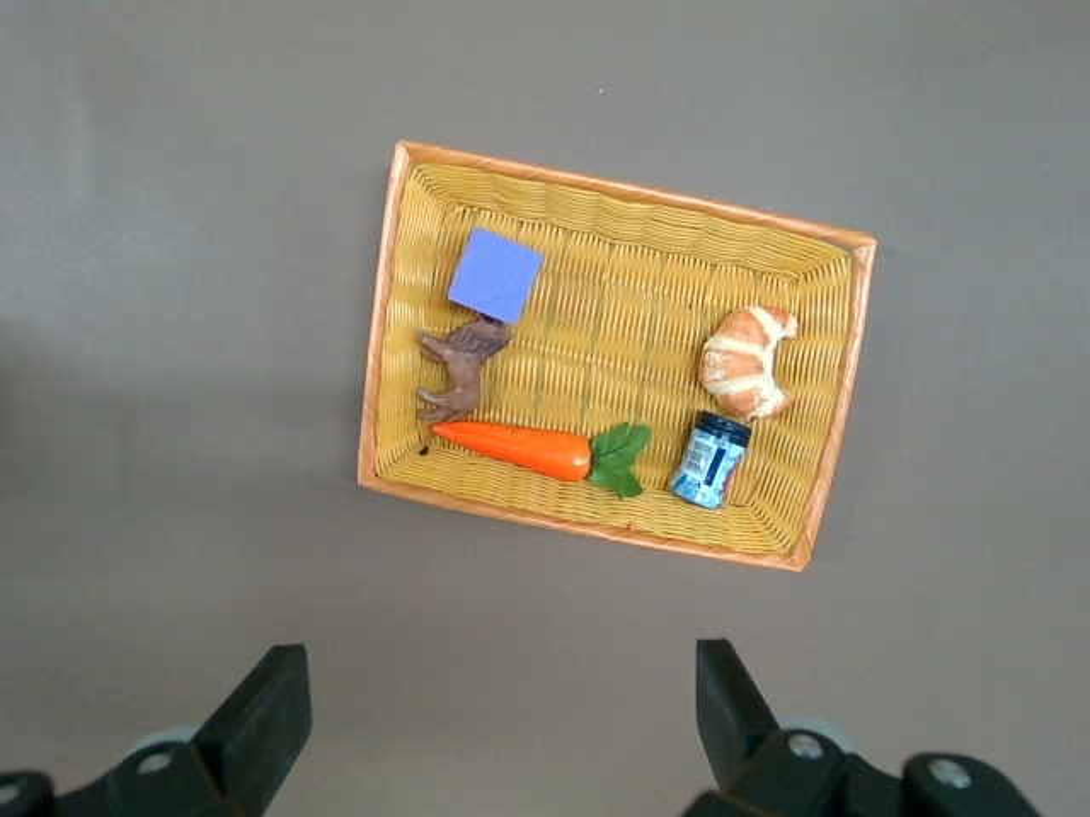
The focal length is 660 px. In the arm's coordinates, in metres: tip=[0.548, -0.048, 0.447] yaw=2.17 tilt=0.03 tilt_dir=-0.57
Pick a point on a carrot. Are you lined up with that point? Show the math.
Carrot: pixel (562, 455)
Spot straight below the gripper: (547, 414)
Error right in the picture ≈ 0.014 m
Error up in the picture ≈ -0.033 m
Picture right, in the arm's axes = (cos(yaw), sin(yaw)) = (cos(2.17), sin(2.17)) = (-0.564, 0.826)
Picture up, in the arm's axes = (-sin(yaw), cos(yaw)) = (-0.826, -0.564)
Move = error right · picture right + error up · picture up = 0.014 · (-0.564, 0.826) + (-0.033) · (-0.826, -0.564) = (0.019, 0.030) m
Target = tip + move = (0.548, -0.048) + (0.019, 0.030) = (0.567, -0.018) m
Length of the move = √(0.019² + 0.030²) = 0.036 m
Lined up (within 0.02 m)? 0.036 ≥ 0.02, so no
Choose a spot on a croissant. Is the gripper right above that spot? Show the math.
Croissant: pixel (736, 361)
Spot straight below the gripper: (547, 414)
Error right in the picture ≈ 0.161 m
Error up in the picture ≈ 0.049 m
Picture right, in the arm's axes = (cos(yaw), sin(yaw)) = (cos(2.17), sin(2.17)) = (-0.564, 0.826)
Picture up, in the arm's axes = (-sin(yaw), cos(yaw)) = (-0.826, -0.564)
Move = error right · picture right + error up · picture up = 0.161 · (-0.564, 0.826) + 0.049 · (-0.826, -0.564) = (-0.131, 0.105) m
Target = tip + move = (0.548, -0.048) + (-0.131, 0.105) = (0.417, 0.057) m
Length of the move = √((-0.131)² + 0.105²) = 0.168 m
Lined up (within 0.02 m)? 0.168 ≥ 0.02, so no
